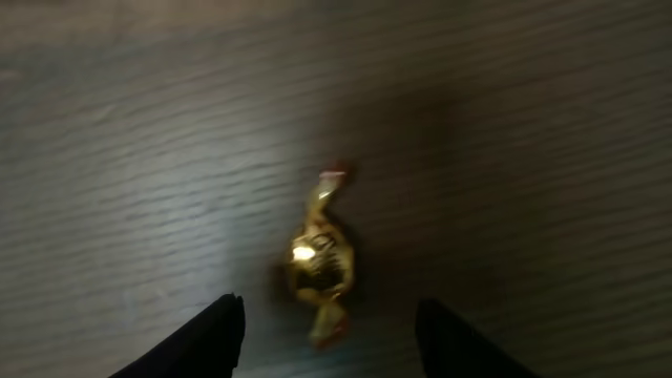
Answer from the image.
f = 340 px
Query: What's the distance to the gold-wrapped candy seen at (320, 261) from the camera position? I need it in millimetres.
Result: 105mm
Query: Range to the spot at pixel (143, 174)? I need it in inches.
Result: 4.5in
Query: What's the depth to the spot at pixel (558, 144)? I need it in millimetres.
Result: 117mm
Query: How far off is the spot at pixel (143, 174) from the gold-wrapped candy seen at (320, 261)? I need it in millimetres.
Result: 65mm
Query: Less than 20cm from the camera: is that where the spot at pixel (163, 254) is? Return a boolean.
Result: true
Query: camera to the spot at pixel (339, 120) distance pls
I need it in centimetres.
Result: 11.4cm
